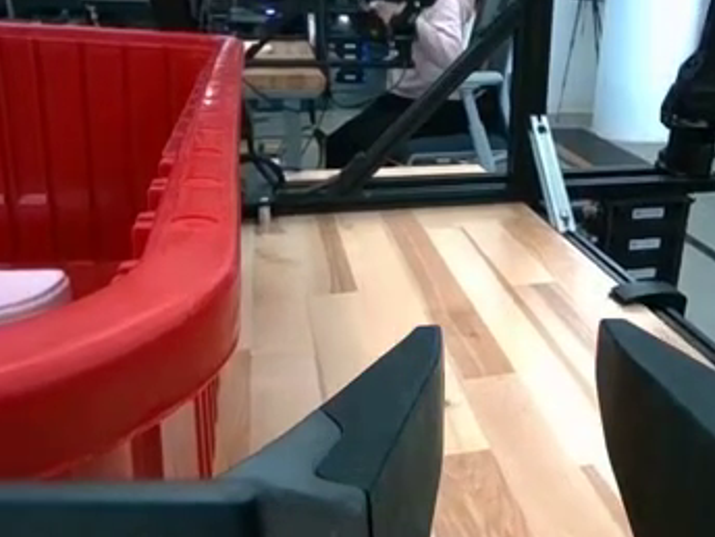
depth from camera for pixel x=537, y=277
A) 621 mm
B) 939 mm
A
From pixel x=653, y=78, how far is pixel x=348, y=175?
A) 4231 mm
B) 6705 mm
A
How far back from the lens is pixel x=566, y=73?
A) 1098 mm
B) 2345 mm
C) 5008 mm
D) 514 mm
C
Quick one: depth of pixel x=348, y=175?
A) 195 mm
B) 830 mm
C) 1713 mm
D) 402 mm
B
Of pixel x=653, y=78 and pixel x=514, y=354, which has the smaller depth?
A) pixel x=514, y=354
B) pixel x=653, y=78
A
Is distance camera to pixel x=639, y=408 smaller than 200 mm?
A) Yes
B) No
A
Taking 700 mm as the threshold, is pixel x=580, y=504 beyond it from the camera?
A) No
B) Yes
A
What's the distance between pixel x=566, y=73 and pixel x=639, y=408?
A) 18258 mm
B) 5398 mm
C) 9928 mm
B
